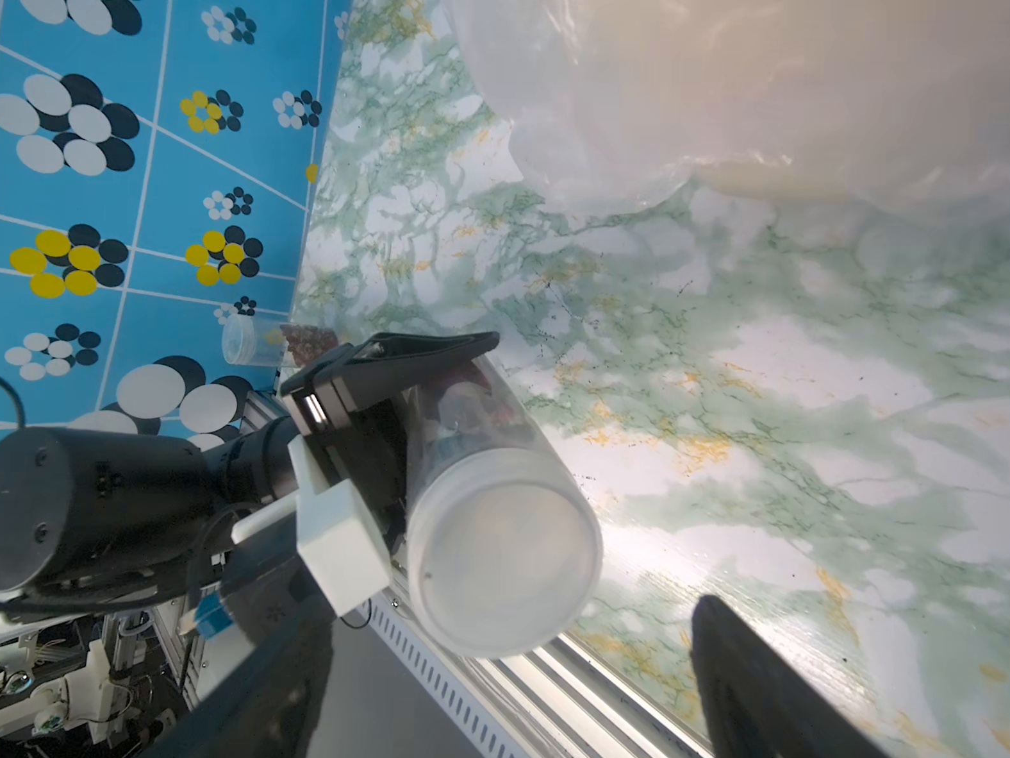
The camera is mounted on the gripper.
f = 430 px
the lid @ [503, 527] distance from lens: 0.11m
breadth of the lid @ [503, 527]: 0.05m
